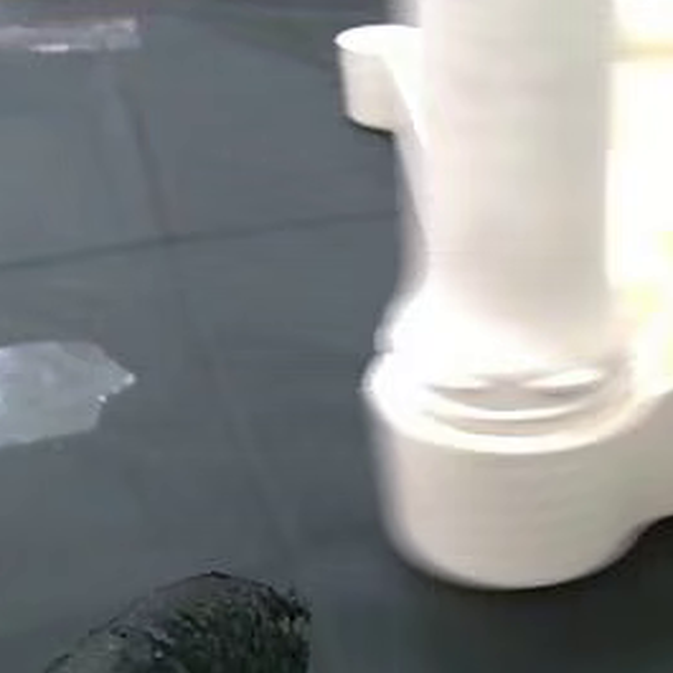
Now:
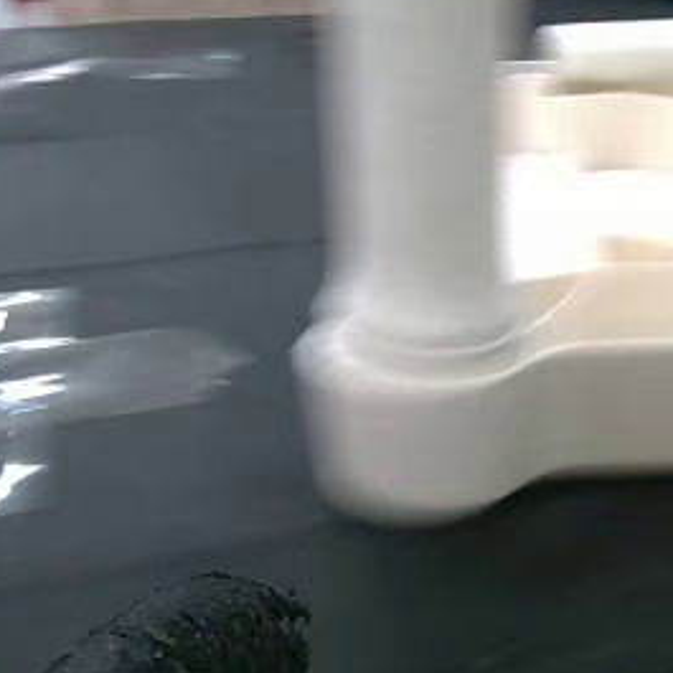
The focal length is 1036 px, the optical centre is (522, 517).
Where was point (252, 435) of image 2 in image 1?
[145, 468]
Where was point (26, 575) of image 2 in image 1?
out of view
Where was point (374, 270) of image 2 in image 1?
moved
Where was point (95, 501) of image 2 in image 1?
out of view
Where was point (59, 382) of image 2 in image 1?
out of view
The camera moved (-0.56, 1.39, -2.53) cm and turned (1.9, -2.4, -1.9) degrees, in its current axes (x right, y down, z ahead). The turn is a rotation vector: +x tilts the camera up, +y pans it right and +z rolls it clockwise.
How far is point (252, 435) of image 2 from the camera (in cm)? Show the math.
In image 1: (145, 468)
Lens distortion: small
Without the rotation = (145, 468) rotated by (-1.9, 2.4, 1.9) degrees = (195, 491)
Disparity in x = 195 - 252 = -57 px
Pixels from centre = 195 - 522 = -327 px
Depth = (focal length · move right - pixels from centre · move ahead) / disparity = (1036 · (-0.56) - (-327) · (-2.53)) / (-57) = (-580.16 - 827.31) / (-57) = -1407.47 / (-57) = 24.7 cm
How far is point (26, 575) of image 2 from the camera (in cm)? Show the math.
In image 1: out of view, so can't triangulate
Estimated depth ≈ 20.3 cm
